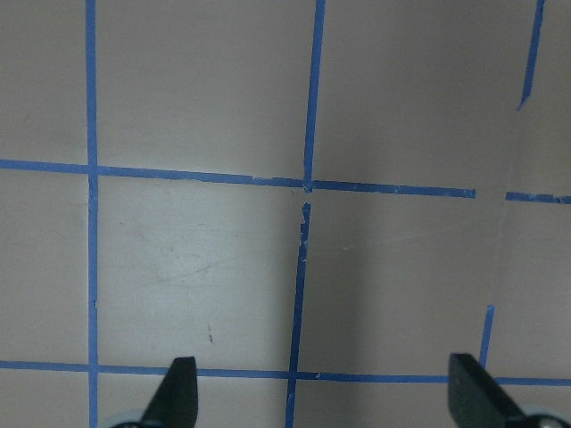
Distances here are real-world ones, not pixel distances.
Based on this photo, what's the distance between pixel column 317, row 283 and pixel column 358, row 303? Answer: About 57mm.
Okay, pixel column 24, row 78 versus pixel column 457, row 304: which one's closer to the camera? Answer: That's pixel column 24, row 78.
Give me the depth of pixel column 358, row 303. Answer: I'd estimate 504mm.
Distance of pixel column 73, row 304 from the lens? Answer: About 484mm from the camera.
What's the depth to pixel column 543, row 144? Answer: 483mm, roughly.
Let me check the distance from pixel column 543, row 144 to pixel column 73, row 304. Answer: My estimate is 581mm.
